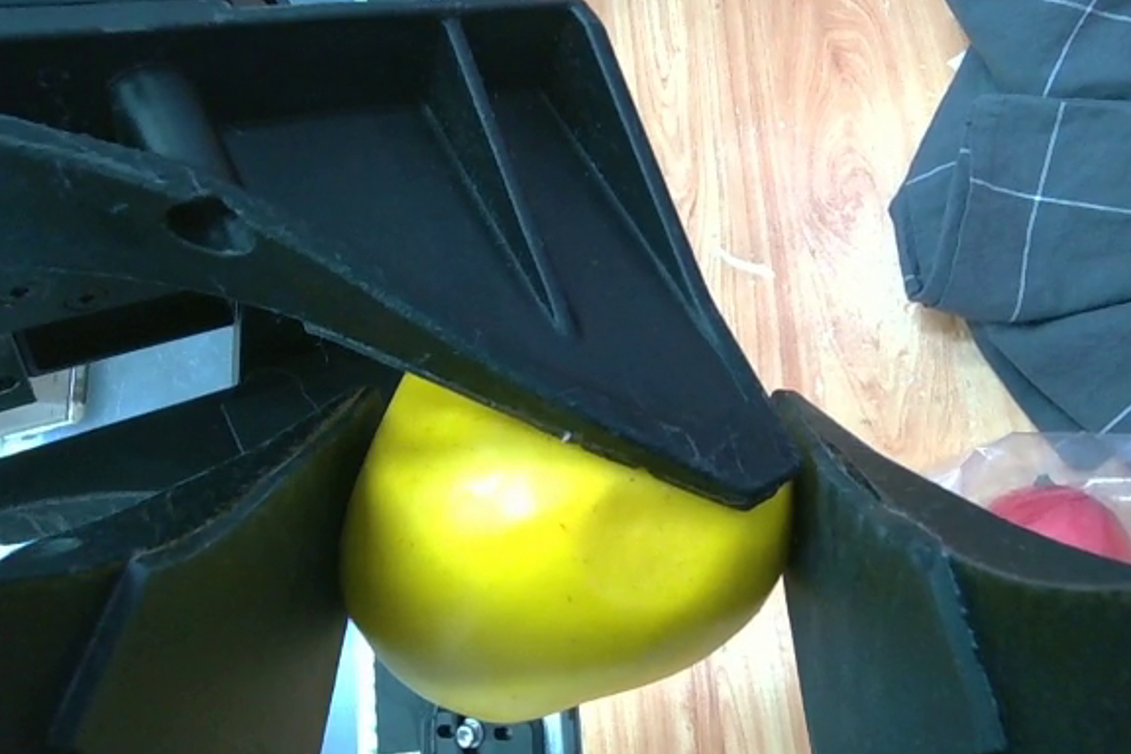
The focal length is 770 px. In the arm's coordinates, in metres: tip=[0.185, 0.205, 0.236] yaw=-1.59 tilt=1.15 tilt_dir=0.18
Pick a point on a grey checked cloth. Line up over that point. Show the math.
Grey checked cloth: pixel (1067, 209)
Where the gripper would land: (575, 411)
Error right in the picture ≈ 0.117 m
Error up in the picture ≈ 0.095 m
Picture right, in the arm's axes = (cos(yaw), sin(yaw)) = (cos(-1.59), sin(-1.59)) = (-0.019, -1.000)
Picture up, in the arm's axes = (-sin(yaw), cos(yaw)) = (1.000, -0.019)
Move = error right * picture right + error up * picture up = 0.117 * (-0.019, -1.000) + 0.095 * (1.000, -0.019) = (0.093, -0.119) m
New position = tip + move = (0.185, 0.205) + (0.093, -0.119) = (0.278, 0.086) m
Length of the move = sqrt(0.093^2 + (-0.119)^2) = 0.151 m
Lined up before the move (within 0.02 m)? 0.151 >= 0.02, so no
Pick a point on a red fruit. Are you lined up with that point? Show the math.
Red fruit: pixel (1061, 513)
Where the gripper would land: (575, 411)
Error right in the picture ≈ 0.098 m
Error up in the picture ≈ -0.021 m
Picture right, in the arm's axes = (cos(yaw), sin(yaw)) = (cos(-1.59), sin(-1.59)) = (-0.019, -1.000)
Picture up, in the arm's axes = (-sin(yaw), cos(yaw)) = (1.000, -0.019)
Move = error right * picture right + error up * picture up = 0.098 * (-0.019, -1.000) + (-0.021) * (1.000, -0.019) = (-0.023, -0.098) m
New position = tip + move = (0.185, 0.205) + (-0.023, -0.098) = (0.162, 0.107) m
Length of the move = sqrt((-0.023)^2 + (-0.098)^2) = 0.101 m
Lined up (within 0.02 m)? 0.101 >= 0.02, so no
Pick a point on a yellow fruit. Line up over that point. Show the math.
Yellow fruit: pixel (529, 580)
Where the gripper would land: (575, 411)
Error right in the picture ≈ 0.014 m (measured in the arm's xy plane; from this camera angle, the point appears left of the landing spot)
Error up in the picture ≈ -0.027 m
Picture right, in the arm's axes = (cos(yaw), sin(yaw)) = (cos(-1.59), sin(-1.59)) = (-0.019, -1.000)
Picture up, in the arm's axes = (-sin(yaw), cos(yaw)) = (1.000, -0.019)
Move = error right * picture right + error up * picture up = 0.014 * (-0.019, -1.000) + (-0.027) * (1.000, -0.019) = (-0.027, -0.013) m
New position = tip + move = (0.185, 0.205) + (-0.027, -0.013) = (0.158, 0.192) m
Length of the move = sqrt((-0.027)^2 + (-0.013)^2) = 0.030 m
Lined up before the move (within 0.02 m)? 0.030 >= 0.02, so no
